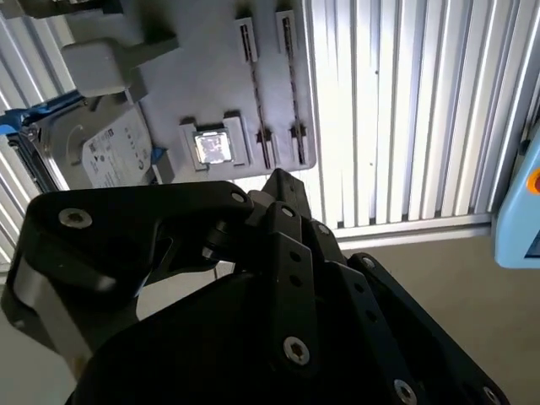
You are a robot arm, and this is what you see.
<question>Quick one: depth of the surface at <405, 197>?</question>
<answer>Somewhere near 40.2cm.</answer>
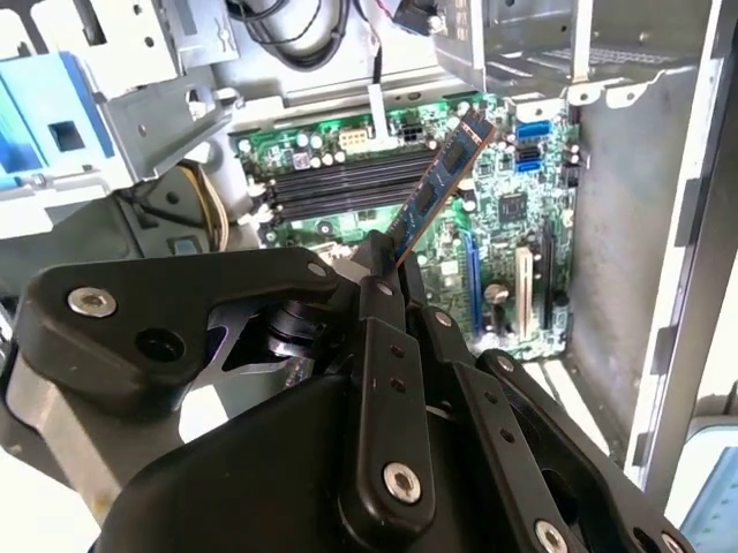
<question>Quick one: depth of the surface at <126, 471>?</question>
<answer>Somewhere near 6.0cm.</answer>
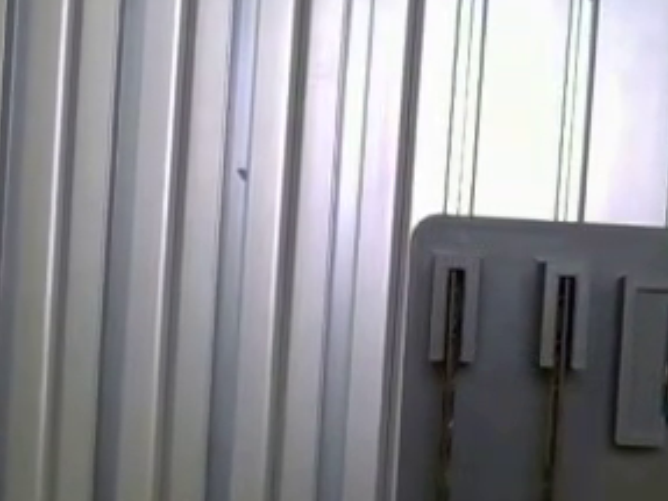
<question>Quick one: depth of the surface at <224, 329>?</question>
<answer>Somewhere near 33.3cm.</answer>
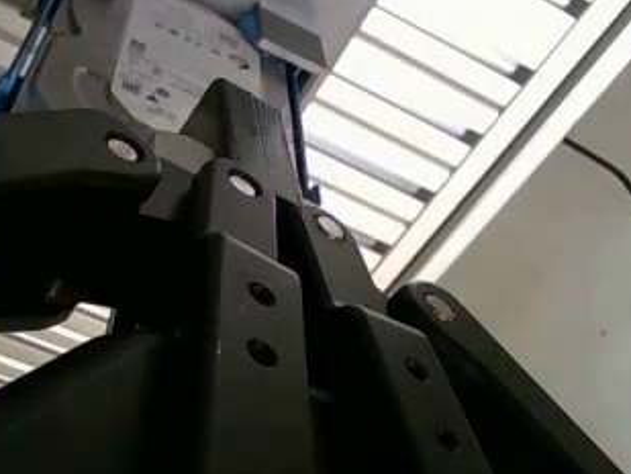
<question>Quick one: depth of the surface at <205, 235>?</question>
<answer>Somewhere near 10.0cm.</answer>
